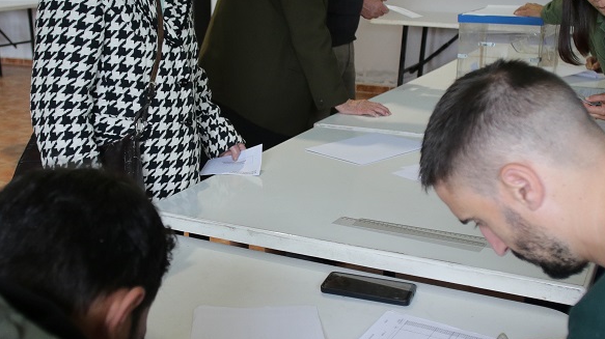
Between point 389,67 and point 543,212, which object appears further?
point 389,67

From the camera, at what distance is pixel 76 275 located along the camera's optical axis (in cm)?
69

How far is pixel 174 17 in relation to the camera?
178 centimetres

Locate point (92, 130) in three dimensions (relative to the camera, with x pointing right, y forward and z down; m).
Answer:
(-0.47, 1.59, -0.09)

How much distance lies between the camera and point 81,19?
155 centimetres

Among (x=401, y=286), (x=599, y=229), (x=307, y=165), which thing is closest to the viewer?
(x=599, y=229)

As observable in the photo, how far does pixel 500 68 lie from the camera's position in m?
0.86

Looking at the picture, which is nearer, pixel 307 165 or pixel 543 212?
pixel 543 212

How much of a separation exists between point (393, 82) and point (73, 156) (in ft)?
19.1

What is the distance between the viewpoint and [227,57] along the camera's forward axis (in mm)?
2443

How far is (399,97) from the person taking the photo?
2.97m

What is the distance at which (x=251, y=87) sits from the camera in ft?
8.01

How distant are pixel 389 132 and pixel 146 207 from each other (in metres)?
1.68

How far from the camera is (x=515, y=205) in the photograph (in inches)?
33.2

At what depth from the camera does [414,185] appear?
1.87 meters

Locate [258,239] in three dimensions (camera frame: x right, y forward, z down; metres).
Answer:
(-0.09, 1.53, 0.15)

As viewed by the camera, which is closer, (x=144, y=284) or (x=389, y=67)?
(x=144, y=284)

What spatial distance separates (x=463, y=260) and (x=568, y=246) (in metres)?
0.56

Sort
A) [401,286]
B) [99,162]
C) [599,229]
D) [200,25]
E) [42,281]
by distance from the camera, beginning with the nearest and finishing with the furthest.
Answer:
1. [42,281]
2. [599,229]
3. [401,286]
4. [99,162]
5. [200,25]

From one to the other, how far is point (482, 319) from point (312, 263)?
1.18 ft

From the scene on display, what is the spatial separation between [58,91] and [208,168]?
0.54 metres

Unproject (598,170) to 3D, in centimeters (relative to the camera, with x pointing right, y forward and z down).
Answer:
(33, 82, 0)

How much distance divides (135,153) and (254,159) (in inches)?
16.0
